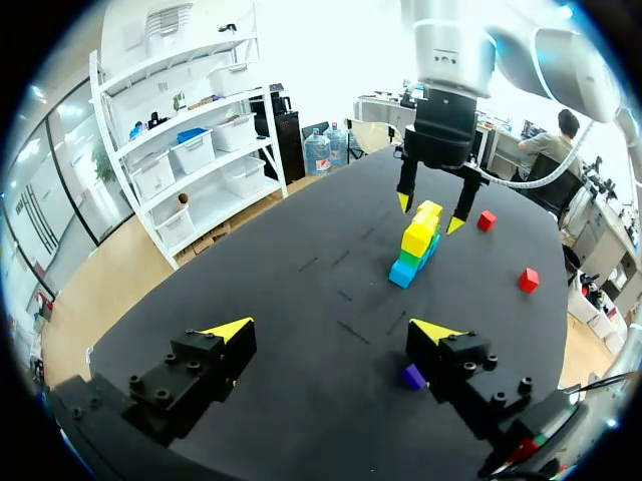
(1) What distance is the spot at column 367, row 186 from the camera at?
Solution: ~49.7 cm
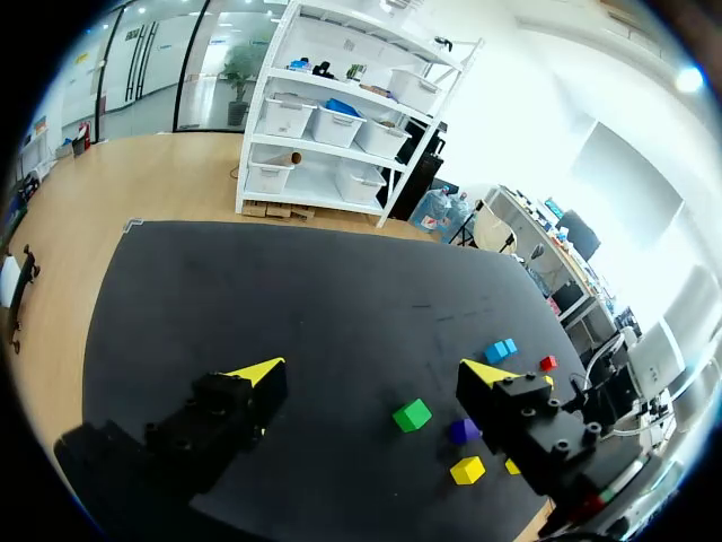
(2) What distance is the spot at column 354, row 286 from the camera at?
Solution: ~38.5 cm
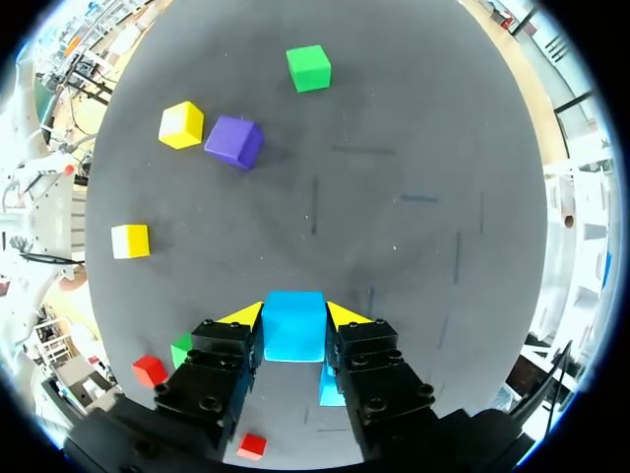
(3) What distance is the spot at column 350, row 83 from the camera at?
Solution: ~14.9 cm
